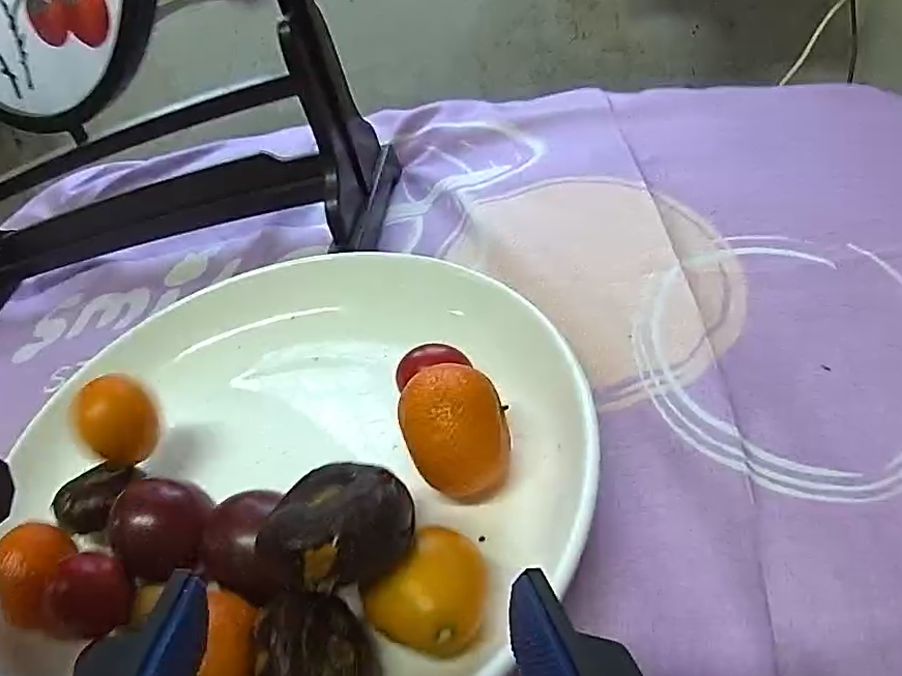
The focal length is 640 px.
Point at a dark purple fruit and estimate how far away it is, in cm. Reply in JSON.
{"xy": [158, 517], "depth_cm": 20.7}
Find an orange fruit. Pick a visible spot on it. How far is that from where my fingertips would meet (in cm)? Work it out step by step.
Where the fingertips would meet: pixel (365, 597), depth ≈ 12.9 cm
Orange fruit: pixel (452, 418), depth ≈ 20.0 cm
Forward = object depth - fingertip depth = 20.0 - 12.9 = 7.1 cm
Right of the fingertips ≈ 2.8 cm
Down from the fingertips ≈ -3.7 cm
Straight-line distance = √(forward² + right² + down²) = √(7.1² + 2.8² + (-3.7)²) = 8.5 cm
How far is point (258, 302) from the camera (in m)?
0.316
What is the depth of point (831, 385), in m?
0.197
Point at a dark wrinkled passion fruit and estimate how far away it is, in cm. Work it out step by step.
Pixel: (343, 526)
Edges: (285, 577), (398, 478)
Size in pixels = √((398 - 285)² + (577 - 478)²) = 150 px
Real size ≈ 3.9 cm
Distance = focal length · real size / size in pixels = 640 · 3.9 / 150 = 16.6 cm
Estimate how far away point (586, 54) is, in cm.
79.4
